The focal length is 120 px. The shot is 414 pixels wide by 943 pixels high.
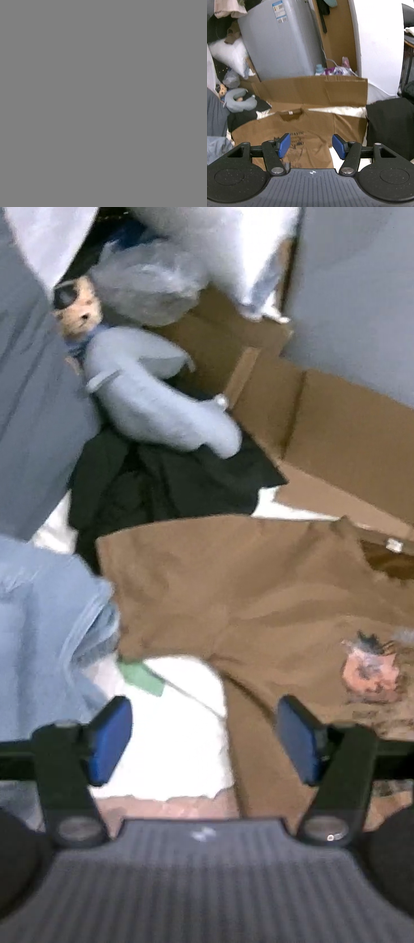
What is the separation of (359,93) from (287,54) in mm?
526

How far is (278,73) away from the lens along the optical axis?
2.839 feet

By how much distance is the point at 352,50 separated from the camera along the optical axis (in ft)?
2.71

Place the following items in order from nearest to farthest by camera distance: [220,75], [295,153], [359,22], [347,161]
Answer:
[347,161] → [359,22] → [295,153] → [220,75]

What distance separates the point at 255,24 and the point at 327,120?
81.4 cm

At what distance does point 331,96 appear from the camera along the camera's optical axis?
2.460 ft

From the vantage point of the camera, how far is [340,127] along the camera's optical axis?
0.64 m

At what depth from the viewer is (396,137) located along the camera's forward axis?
404 millimetres

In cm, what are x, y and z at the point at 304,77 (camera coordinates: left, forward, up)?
(4.2, 75.8, 17.0)

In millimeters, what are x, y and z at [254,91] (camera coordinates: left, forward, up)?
(506, 975, 108)

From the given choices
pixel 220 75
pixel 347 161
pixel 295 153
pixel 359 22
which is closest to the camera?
pixel 347 161

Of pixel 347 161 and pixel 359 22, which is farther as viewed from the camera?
pixel 359 22

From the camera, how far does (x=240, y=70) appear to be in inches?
32.91

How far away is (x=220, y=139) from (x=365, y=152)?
2.828 ft

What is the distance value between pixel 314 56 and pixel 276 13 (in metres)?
0.44

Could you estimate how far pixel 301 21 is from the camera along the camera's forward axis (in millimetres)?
638

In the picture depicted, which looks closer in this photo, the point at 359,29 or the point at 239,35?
the point at 359,29

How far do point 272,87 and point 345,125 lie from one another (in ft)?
2.06

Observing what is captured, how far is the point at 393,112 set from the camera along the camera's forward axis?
47.8 centimetres

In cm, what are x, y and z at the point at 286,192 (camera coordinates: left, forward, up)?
(1.2, 4.1, -3.9)

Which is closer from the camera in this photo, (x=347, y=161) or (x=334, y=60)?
(x=347, y=161)

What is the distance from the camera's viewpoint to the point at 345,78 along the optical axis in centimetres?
65.9

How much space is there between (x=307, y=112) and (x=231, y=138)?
0.64 m
